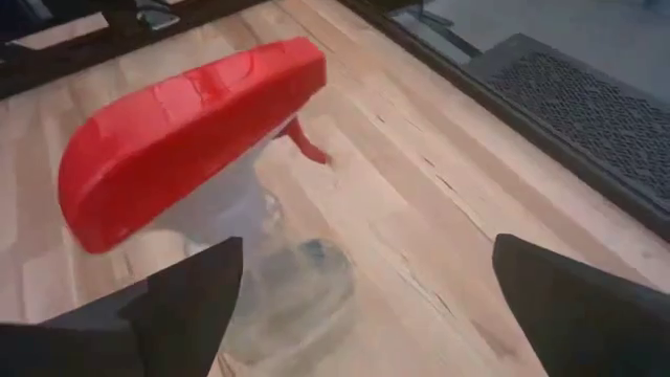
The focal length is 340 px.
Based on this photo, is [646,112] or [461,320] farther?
[646,112]

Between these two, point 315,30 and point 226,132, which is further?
point 315,30

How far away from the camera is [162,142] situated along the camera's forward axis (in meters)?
0.092

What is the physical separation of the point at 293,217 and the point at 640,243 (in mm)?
363

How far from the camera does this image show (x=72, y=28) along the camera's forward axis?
624 millimetres

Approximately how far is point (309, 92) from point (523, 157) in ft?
1.255

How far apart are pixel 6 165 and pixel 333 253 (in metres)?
0.462

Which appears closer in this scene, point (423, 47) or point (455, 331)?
point (455, 331)

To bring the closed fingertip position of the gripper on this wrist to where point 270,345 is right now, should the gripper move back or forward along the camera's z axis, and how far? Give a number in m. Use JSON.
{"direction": "forward", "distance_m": 0.201}

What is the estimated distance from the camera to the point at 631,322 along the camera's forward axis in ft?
0.203

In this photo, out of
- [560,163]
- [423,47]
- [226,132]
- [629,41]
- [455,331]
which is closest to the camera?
[226,132]

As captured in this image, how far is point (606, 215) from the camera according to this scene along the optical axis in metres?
0.364

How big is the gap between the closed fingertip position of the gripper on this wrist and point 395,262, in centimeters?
24.9

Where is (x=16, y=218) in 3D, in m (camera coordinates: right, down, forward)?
(-0.386, 0.033, 0.403)

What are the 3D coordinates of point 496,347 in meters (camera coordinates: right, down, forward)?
(0.142, 0.139, 0.298)

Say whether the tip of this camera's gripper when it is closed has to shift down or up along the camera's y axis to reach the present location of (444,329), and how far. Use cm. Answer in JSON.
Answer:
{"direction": "down", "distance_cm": 10.9}

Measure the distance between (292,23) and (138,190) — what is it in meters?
0.592

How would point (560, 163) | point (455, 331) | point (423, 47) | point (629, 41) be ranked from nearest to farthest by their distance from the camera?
point (455, 331) → point (560, 163) → point (423, 47) → point (629, 41)

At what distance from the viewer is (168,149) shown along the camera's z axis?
9.3 centimetres

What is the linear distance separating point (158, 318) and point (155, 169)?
0.153ft

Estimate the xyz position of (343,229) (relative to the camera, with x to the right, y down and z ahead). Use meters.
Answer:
(0.008, 0.043, 0.371)

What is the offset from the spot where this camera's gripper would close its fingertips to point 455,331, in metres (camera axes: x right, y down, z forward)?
(0.099, 0.110, 0.198)

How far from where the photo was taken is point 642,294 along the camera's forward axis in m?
0.066

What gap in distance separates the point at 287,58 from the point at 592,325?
4.16 inches

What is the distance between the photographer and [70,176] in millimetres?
93

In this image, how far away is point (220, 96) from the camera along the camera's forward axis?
0.097m

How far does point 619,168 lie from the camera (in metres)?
0.553
